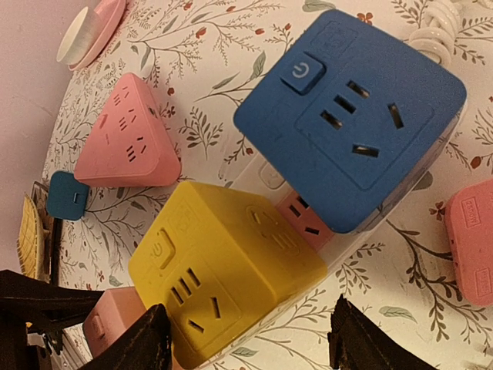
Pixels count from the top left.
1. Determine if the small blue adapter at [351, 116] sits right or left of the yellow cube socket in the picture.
Right.
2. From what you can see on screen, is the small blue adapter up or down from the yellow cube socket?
Up.
